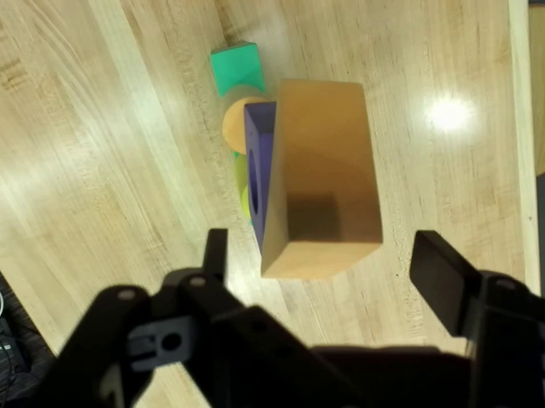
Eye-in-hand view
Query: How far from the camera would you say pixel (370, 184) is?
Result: Roughly 16.1cm from the viewpoint.
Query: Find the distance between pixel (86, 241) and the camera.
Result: It's 43.6cm away.
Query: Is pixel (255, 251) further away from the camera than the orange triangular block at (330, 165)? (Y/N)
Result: Y
